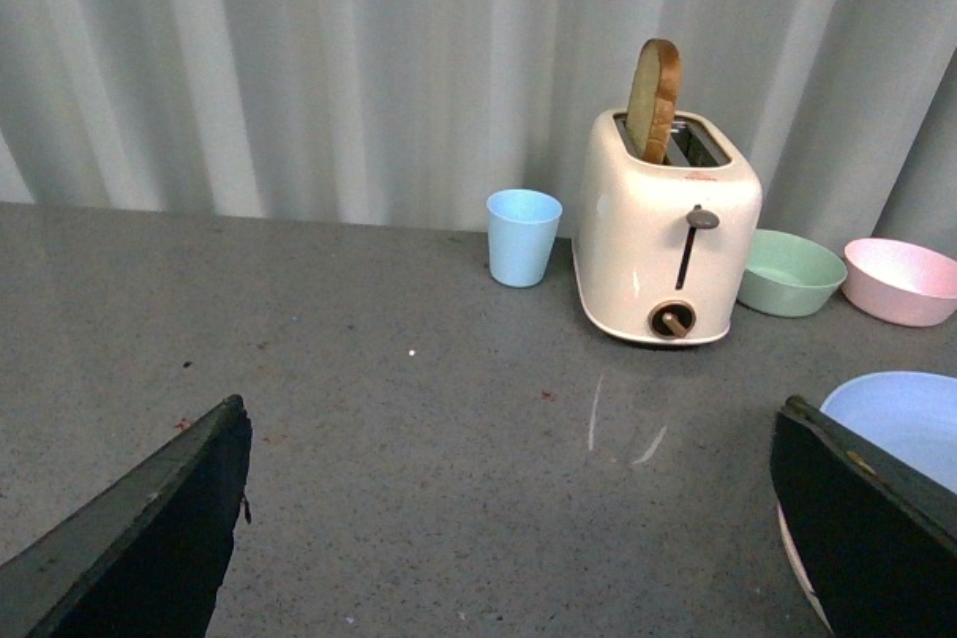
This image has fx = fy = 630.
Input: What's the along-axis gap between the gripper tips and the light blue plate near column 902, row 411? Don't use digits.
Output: Twenty-five centimetres.
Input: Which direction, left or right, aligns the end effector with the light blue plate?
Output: Right.
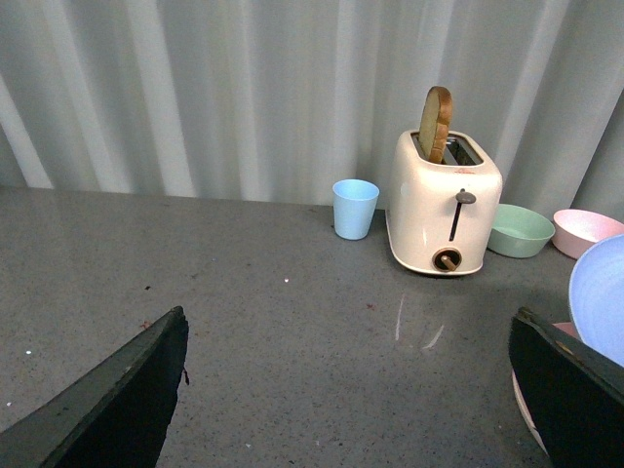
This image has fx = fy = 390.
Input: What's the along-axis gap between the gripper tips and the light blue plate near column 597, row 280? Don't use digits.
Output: Nineteen centimetres.
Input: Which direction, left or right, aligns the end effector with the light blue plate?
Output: Right.
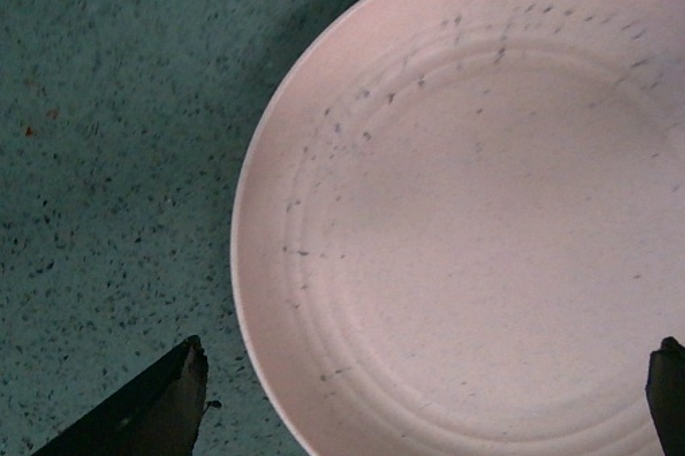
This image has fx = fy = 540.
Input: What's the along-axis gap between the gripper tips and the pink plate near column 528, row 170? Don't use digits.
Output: Thirteen centimetres.
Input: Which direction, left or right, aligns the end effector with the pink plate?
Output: Right.
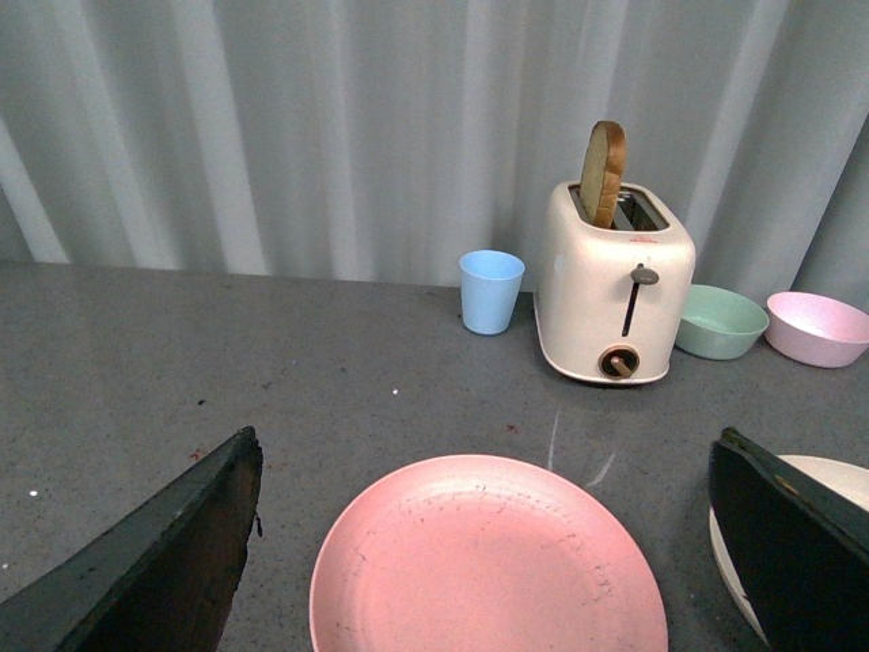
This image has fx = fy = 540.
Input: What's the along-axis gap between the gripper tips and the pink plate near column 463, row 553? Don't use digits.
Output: Nineteen centimetres.
